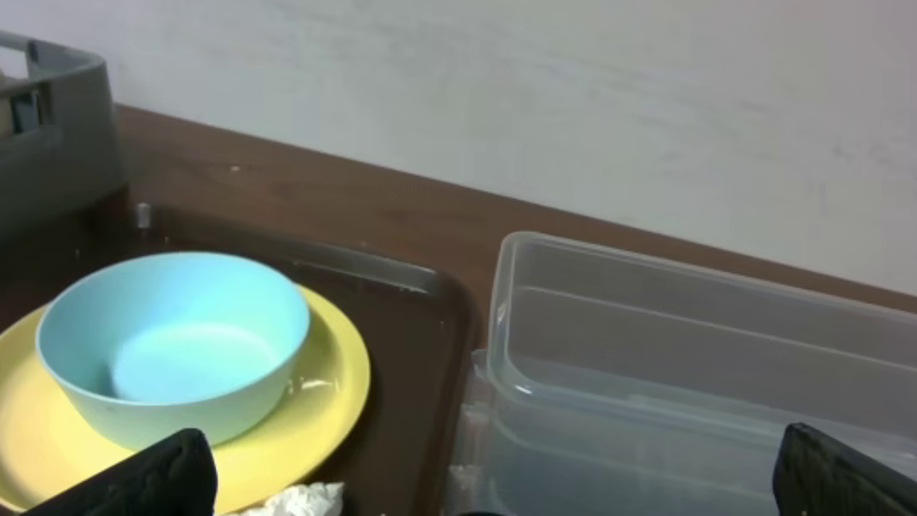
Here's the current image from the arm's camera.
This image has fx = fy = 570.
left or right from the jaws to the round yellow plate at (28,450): left
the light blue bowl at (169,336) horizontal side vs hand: left
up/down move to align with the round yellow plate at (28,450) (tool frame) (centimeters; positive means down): 10.6
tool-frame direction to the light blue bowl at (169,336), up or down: down
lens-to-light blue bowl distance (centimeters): 32.3
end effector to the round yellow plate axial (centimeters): 12.2
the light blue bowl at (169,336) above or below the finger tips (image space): above
